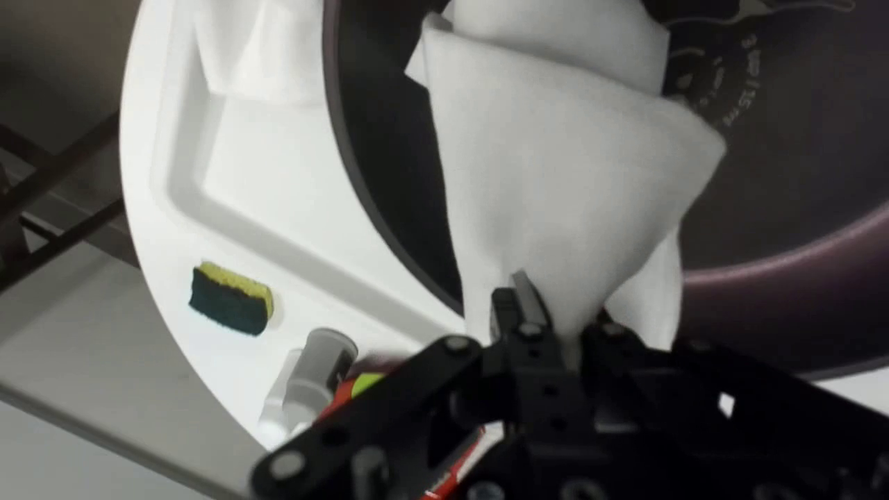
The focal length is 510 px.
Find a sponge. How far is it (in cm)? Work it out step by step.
Location: (230, 299)
Edge pixels: (191, 283), (270, 317)
Size in the image = sqrt((270 - 191)^2 + (317 - 283)^2) = 86 px
Physical size ≈ 6.8 cm
Distance from the camera = focal length * physical size / size in the image = 510 * 6.8 / 86 = 40.3 cm
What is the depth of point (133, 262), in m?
1.513
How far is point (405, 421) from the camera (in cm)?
9.5
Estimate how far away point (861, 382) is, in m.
0.319
